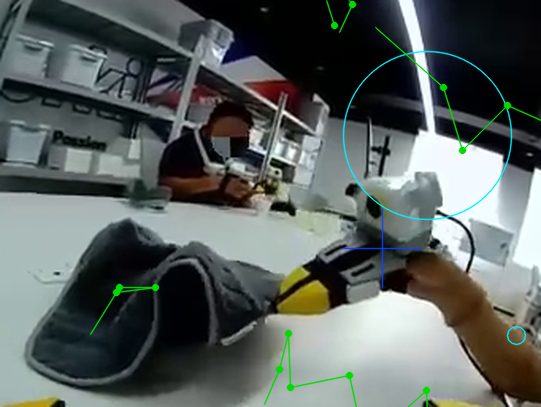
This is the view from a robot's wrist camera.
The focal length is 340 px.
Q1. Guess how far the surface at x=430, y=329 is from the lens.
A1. The depth at the surface at x=430, y=329 is 55 cm.

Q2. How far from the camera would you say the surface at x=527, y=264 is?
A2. Measured from the camera, the surface at x=527, y=264 is 457 cm away.

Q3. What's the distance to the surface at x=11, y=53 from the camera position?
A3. In this image, the depth of the surface at x=11, y=53 is roughly 138 cm.

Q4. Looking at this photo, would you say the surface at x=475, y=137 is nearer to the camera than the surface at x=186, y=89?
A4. nope

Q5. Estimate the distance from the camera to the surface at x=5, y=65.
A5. Measured from the camera, the surface at x=5, y=65 is 130 cm away.

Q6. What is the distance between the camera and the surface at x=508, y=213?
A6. The surface at x=508, y=213 is at a depth of 487 cm.

